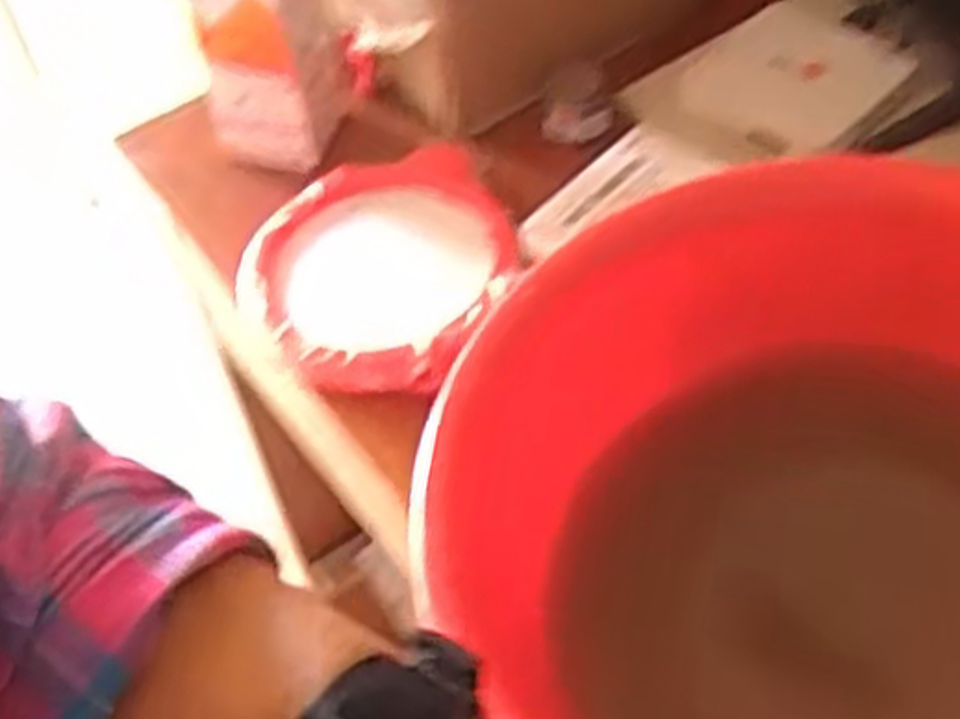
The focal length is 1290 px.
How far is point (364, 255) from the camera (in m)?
0.70
